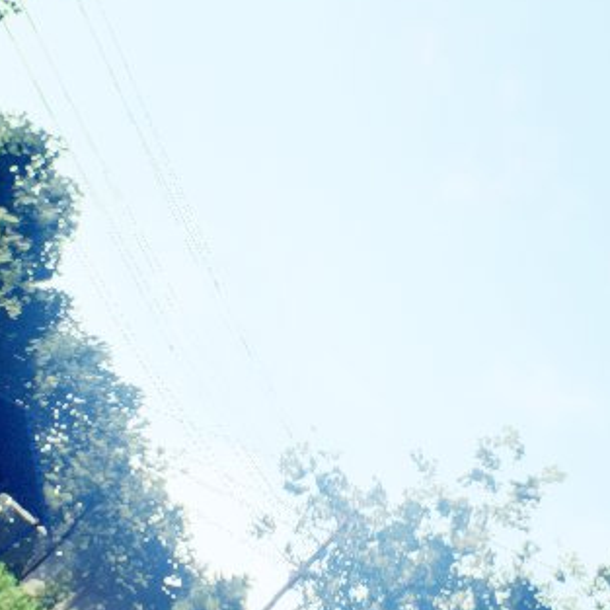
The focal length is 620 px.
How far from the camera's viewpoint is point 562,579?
85.2 ft

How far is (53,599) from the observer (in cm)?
7450

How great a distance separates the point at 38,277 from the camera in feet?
261

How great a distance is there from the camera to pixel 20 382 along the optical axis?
75.1 metres

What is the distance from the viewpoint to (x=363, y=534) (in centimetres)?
3424

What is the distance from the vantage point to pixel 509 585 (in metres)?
26.1

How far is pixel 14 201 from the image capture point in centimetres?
7941
